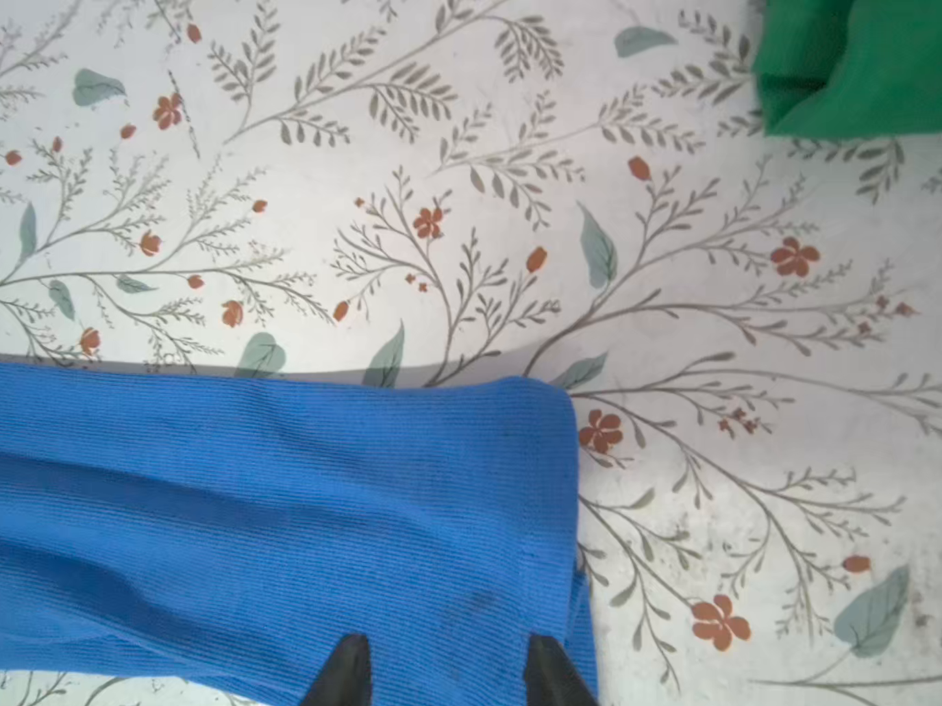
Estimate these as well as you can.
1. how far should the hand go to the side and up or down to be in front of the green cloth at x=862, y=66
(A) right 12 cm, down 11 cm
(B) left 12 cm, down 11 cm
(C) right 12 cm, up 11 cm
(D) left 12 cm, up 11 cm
(C)
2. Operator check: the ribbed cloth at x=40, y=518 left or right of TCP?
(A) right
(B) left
(B)
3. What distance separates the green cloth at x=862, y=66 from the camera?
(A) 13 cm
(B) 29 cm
(A)
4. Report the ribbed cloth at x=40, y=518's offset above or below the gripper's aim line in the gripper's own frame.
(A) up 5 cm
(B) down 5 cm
(B)
